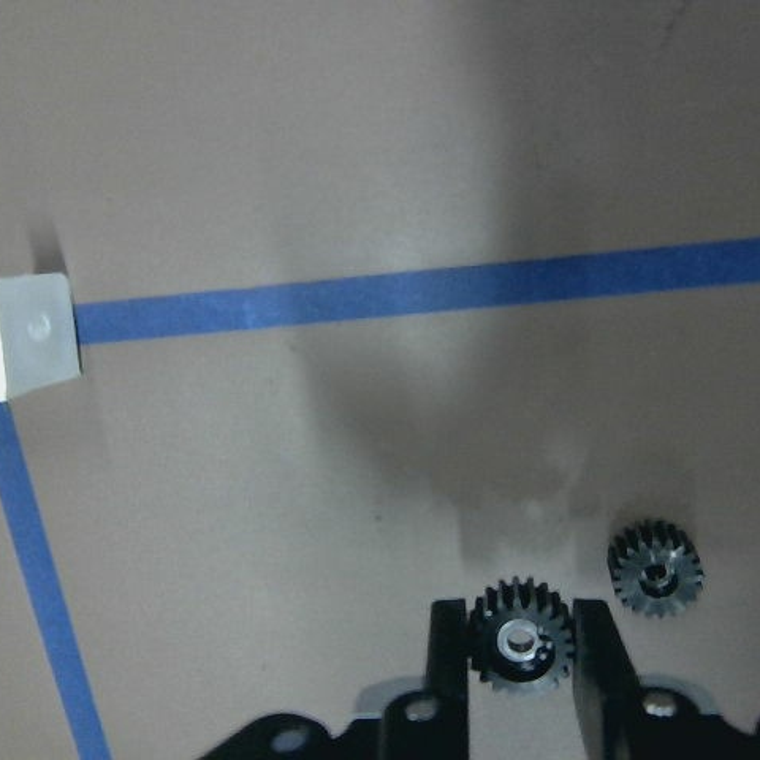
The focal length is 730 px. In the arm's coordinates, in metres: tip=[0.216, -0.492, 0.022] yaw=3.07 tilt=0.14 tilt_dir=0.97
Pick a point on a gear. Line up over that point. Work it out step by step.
Gear: at (656, 570)
Spot straight below the gripper: (518, 646)
Offset right in the image ≈ 0.033 m
Offset up in the image ≈ 0.006 m
Image right, in the arm's axes = (cos(yaw), sin(yaw)) = (cos(3.07), sin(3.07)) = (-0.997, 0.072)
Image up, in the arm's axes = (-sin(yaw), cos(yaw)) = (-0.072, -0.997)
Move = offset right × image right + offset up × image up = 0.033 × (-0.997, 0.072) + 0.006 × (-0.072, -0.997) = (-0.033, -0.004) m
New position = tip + move = (0.216, -0.492) + (-0.033, -0.004) = (0.183, -0.496) m
Length of the move = √((-0.033)² + (-0.004)²) = 0.033 m
Lined up before the move (within 0.02 m)? 0.033 ≥ 0.02, so no
